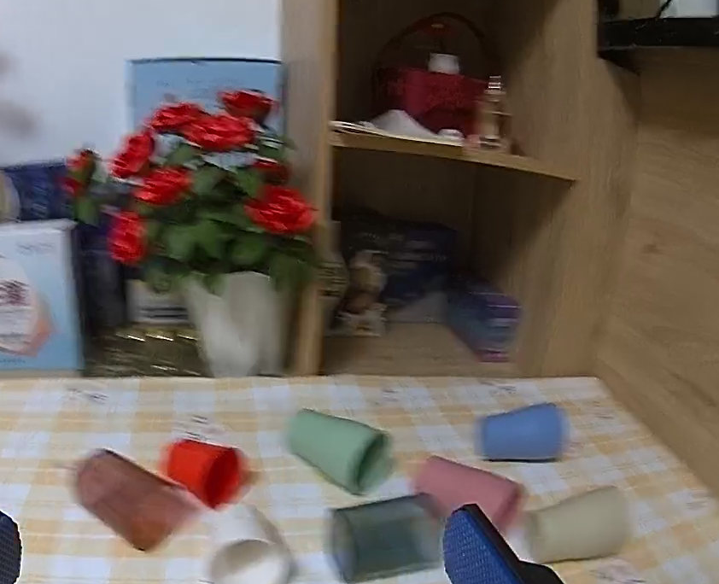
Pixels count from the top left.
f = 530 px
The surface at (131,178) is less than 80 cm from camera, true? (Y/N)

Y

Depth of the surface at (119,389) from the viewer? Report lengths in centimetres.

66.0 cm

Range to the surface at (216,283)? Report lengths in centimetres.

63.0 cm

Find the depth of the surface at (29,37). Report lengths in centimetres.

79.3 cm

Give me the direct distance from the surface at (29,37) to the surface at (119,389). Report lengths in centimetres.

72.5 cm

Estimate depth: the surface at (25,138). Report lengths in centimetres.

85.3 cm

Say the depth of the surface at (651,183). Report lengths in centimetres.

76.4 cm

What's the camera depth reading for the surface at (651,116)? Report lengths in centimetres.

74.7 cm

